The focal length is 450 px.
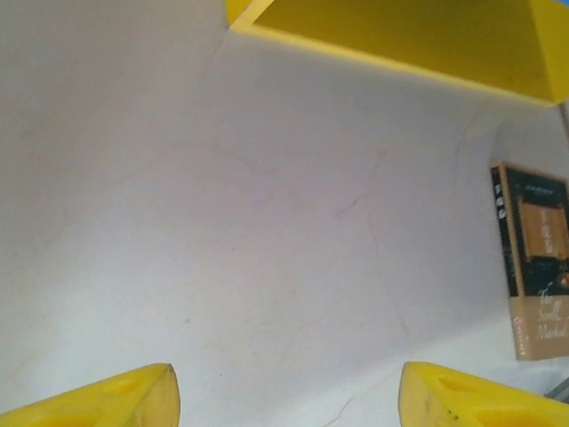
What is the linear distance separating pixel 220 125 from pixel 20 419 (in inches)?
9.63

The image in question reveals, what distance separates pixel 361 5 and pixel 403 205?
7.17 inches

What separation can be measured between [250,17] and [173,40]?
56mm

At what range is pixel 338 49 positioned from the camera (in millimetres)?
370

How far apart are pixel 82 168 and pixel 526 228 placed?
0.45 m

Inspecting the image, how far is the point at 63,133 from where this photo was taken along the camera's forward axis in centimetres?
23.6

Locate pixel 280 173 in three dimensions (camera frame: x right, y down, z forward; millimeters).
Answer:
(-3, -28, 317)

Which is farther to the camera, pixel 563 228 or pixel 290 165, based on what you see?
pixel 563 228

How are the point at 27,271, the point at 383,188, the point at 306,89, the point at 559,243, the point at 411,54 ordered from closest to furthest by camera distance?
1. the point at 27,271
2. the point at 306,89
3. the point at 383,188
4. the point at 411,54
5. the point at 559,243

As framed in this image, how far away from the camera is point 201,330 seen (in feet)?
0.85

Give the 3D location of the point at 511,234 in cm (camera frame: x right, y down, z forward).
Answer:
(23.9, 2.2, 46.5)

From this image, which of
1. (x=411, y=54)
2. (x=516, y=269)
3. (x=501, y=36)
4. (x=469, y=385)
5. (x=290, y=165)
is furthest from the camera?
(x=501, y=36)

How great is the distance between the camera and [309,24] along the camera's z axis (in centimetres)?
35.2

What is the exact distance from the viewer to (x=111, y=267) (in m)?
0.24

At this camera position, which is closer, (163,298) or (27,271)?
(27,271)

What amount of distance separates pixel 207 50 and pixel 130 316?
0.18 meters

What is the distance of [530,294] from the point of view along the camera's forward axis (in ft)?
1.50

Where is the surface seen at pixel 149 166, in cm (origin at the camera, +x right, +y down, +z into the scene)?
(-7.9, -2.7, 26.0)

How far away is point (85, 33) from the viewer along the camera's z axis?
0.26 meters

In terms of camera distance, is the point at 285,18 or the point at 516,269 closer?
the point at 285,18

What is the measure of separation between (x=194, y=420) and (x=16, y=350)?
0.327 ft

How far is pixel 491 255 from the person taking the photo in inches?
17.89

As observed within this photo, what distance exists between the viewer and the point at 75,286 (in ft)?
0.73
